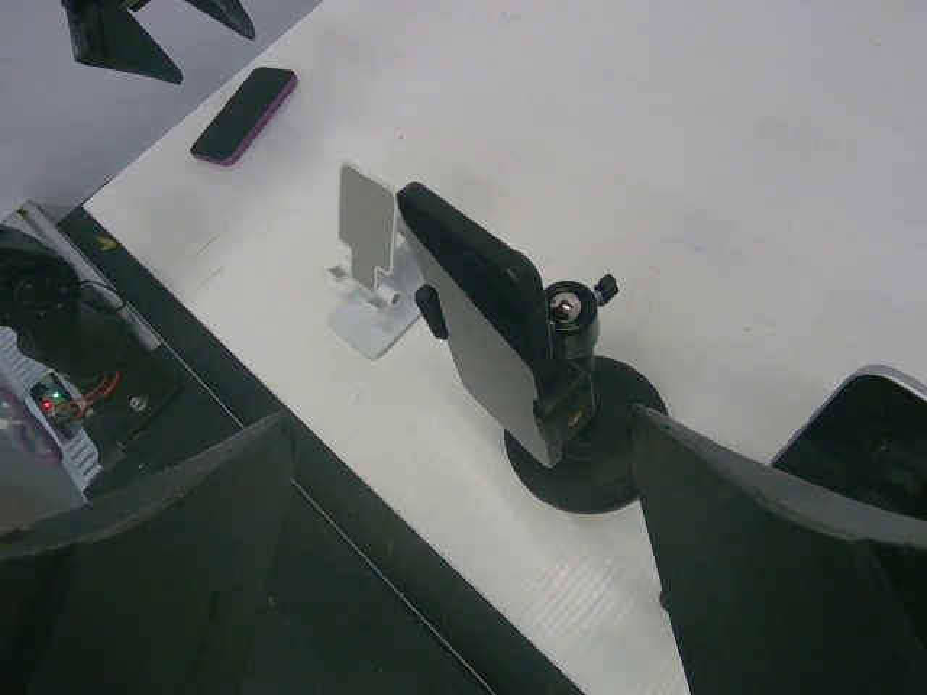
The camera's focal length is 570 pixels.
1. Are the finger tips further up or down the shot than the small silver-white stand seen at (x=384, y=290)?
down
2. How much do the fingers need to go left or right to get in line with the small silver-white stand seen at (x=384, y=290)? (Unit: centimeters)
6.1 to the left
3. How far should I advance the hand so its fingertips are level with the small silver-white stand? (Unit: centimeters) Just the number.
23.2
